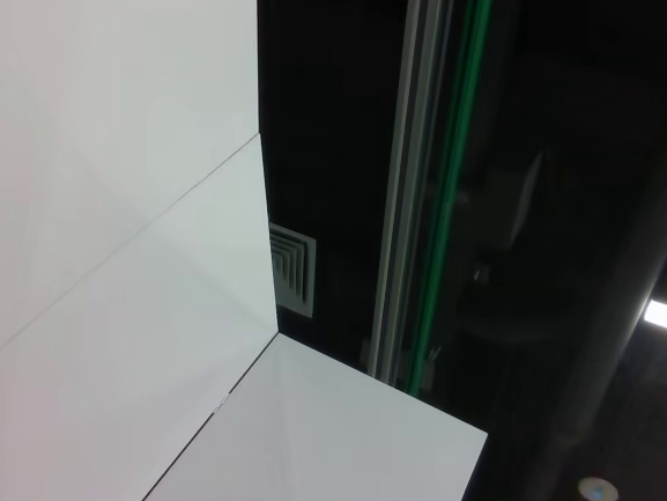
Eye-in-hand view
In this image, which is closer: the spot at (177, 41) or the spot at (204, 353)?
The spot at (177, 41)
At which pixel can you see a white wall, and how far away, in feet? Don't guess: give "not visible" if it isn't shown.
(113, 211), 2.4 feet
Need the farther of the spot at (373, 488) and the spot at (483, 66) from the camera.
The spot at (483, 66)
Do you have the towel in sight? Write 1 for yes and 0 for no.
0
